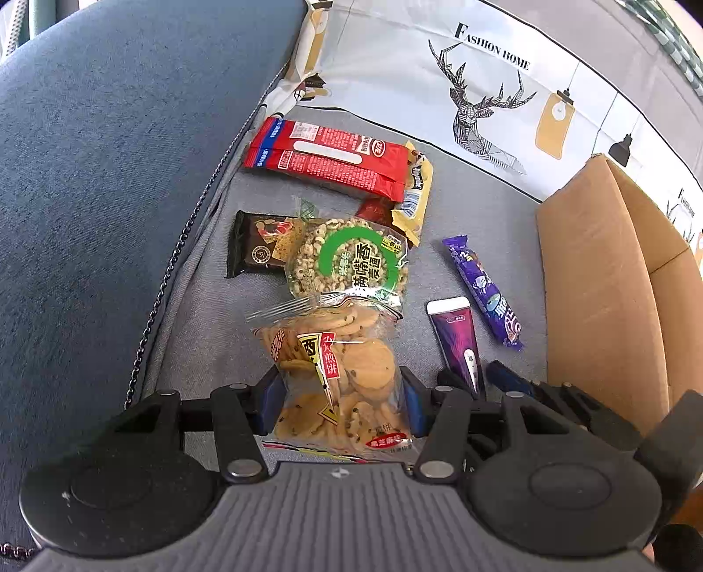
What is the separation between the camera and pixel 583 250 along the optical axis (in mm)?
266

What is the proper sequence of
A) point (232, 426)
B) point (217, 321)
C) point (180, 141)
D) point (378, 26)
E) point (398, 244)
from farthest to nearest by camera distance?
point (378, 26) → point (398, 244) → point (217, 321) → point (180, 141) → point (232, 426)

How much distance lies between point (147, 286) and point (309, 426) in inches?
4.48

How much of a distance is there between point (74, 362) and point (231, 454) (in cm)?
8.6

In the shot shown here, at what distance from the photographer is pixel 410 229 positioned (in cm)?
27.2

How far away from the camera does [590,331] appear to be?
23.0cm

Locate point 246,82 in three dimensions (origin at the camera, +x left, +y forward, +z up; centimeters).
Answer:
(8.0, 22.2, 17.7)

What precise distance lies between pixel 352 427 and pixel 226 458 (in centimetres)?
6.8

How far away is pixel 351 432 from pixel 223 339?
122 mm

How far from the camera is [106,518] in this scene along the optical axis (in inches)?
1.45

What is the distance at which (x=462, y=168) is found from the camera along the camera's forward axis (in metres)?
0.364

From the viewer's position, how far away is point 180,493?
0.158 ft

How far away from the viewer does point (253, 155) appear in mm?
261

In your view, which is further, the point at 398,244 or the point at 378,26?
the point at 378,26

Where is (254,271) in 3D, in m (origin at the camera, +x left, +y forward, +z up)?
(0.065, 0.234, 0.017)

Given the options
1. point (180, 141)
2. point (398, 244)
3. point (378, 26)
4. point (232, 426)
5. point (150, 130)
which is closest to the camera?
point (232, 426)

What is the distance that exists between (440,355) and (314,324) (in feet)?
0.481

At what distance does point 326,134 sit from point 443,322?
0.629 feet

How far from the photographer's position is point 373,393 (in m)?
0.126

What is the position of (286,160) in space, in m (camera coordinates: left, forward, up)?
(0.048, 0.259, 0.114)

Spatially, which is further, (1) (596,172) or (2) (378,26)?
(2) (378,26)

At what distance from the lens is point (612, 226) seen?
22.7 centimetres

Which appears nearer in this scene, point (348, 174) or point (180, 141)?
point (180, 141)
